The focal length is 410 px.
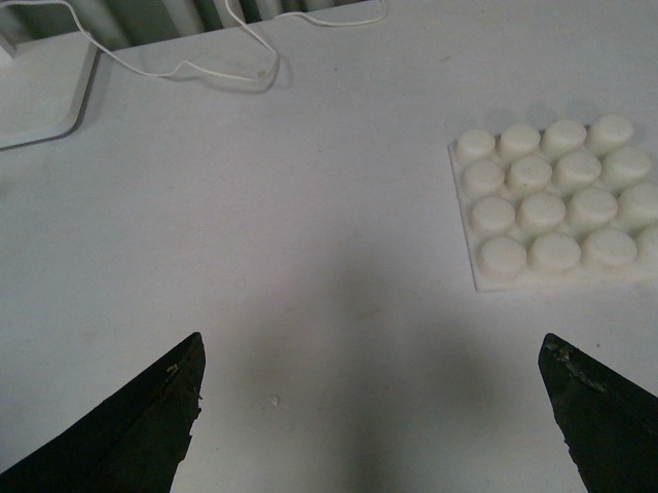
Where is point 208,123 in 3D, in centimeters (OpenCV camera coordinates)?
(-11.5, -12.2, 38.8)

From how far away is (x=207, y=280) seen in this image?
298mm

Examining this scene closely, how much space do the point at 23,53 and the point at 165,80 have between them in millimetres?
189

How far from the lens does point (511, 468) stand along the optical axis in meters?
0.214

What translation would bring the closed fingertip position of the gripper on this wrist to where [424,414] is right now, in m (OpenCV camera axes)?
(0.046, 0.071, 0.133)

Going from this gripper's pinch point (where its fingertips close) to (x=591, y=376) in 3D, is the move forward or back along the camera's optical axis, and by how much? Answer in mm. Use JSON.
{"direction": "back", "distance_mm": 20}

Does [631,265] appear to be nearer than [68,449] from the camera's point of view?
No

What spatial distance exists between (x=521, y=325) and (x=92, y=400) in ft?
0.902

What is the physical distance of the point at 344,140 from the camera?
351mm

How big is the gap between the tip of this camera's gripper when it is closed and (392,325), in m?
0.167

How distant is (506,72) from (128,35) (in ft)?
1.470

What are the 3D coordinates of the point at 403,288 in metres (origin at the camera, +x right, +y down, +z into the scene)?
(0.050, 0.025, 0.275)

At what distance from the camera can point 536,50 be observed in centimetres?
37.6

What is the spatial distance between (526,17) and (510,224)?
253 mm

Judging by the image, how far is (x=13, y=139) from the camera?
0.403m

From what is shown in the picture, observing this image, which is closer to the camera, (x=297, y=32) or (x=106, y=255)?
(x=106, y=255)

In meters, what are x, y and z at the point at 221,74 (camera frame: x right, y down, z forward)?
(-0.111, -0.183, 0.420)

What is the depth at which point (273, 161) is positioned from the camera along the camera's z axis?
1.149 feet

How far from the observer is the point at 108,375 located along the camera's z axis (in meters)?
0.265

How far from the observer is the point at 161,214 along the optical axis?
1.100 ft

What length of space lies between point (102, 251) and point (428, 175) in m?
0.263

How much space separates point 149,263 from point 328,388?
0.546 ft

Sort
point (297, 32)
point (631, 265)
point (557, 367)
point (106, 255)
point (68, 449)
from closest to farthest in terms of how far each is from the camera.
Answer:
point (68, 449), point (557, 367), point (631, 265), point (106, 255), point (297, 32)

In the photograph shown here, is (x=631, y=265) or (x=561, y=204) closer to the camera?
(x=631, y=265)

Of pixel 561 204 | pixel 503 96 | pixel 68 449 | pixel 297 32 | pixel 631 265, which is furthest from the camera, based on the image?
pixel 297 32

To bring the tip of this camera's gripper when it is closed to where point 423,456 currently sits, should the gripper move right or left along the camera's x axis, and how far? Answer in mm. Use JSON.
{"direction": "right", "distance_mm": 43}

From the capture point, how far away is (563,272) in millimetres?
257
